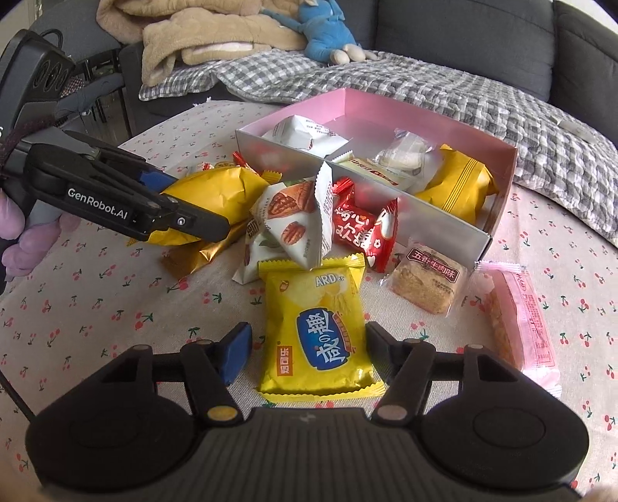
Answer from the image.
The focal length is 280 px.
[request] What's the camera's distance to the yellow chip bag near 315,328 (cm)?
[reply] 12.5 centimeters
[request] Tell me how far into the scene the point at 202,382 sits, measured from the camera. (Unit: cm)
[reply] 6.7 centimeters
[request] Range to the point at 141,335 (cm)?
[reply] 15.9 centimeters
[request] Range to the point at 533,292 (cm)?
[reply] 14.3 centimeters
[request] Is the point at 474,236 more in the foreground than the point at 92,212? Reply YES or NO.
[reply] NO
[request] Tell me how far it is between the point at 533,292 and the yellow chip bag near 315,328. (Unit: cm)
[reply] 14.6 centimeters
